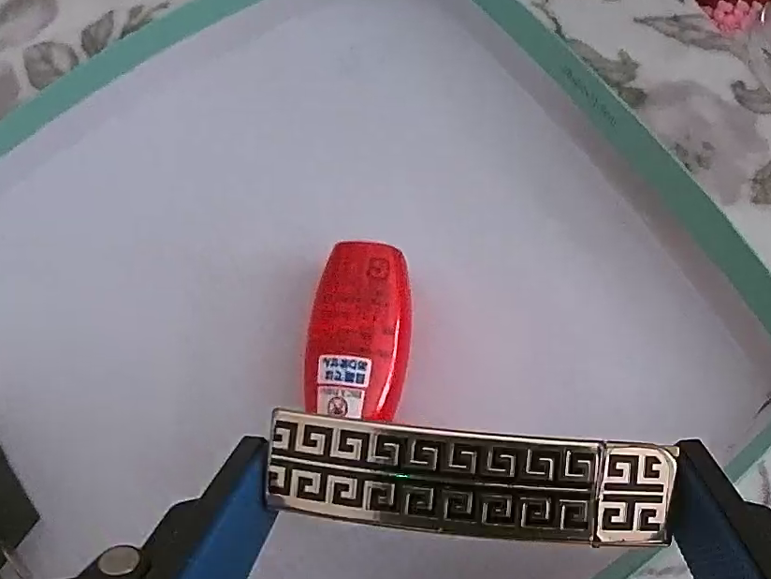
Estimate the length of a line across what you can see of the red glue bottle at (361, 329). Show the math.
Actual size ≈ 2.7 cm
Edge pixels: (308, 323), (411, 336)
Apparent size = √((411 - 308)² + (336 - 323)²) = 104 px
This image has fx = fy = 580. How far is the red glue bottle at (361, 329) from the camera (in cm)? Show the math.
Distance from the camera = focal length × actual size / apparent size = 580 × 2.7 / 104 = 15.1 cm
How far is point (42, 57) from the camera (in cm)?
20.7
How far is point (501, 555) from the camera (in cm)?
14.5
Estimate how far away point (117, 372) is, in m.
0.16
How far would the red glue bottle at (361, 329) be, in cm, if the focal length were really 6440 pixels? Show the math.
Distance from the camera = focal length × actual size / apparent size = 6440 × 2.7 / 104 = 167.2 cm
